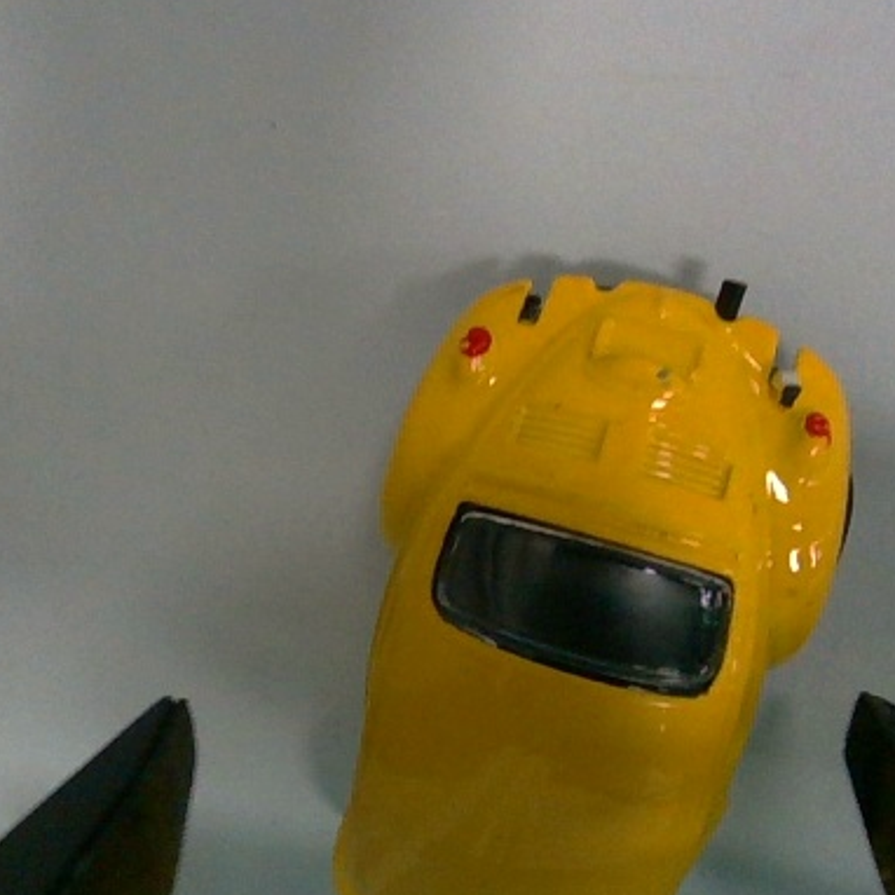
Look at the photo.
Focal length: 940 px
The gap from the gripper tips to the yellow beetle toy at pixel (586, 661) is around 2.0 centimeters.
